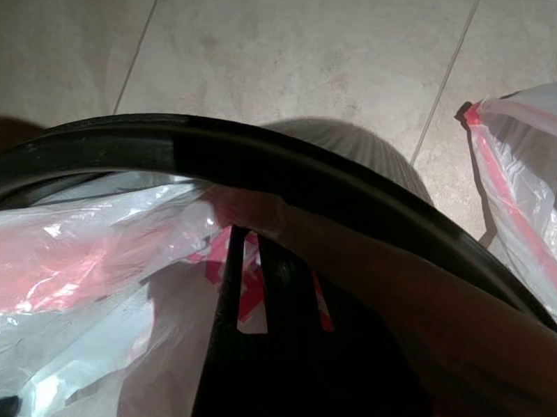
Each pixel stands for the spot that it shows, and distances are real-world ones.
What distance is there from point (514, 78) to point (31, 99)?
0.497 meters

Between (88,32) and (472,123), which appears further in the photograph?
(88,32)

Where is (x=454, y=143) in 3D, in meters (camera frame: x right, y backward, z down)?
(0.163, -0.433, -0.061)

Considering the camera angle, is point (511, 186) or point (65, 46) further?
point (65, 46)

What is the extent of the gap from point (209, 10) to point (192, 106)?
10.3cm

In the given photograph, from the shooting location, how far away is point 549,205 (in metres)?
0.405

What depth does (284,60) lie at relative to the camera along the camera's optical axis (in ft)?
1.487

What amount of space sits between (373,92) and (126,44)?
26.5 cm

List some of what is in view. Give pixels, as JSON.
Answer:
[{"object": "new bag", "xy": [3, 265]}]

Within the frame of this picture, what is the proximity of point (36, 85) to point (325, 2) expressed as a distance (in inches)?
12.83

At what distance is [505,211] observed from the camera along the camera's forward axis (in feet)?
1.294

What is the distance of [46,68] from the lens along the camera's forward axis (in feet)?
1.573

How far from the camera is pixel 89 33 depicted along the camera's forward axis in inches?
18.76

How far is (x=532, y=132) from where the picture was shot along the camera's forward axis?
399 mm

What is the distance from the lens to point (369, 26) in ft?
1.464

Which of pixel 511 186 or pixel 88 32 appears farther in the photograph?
pixel 88 32

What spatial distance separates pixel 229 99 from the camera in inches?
17.98

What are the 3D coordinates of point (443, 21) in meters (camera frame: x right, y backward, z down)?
(0.156, -0.439, -0.179)
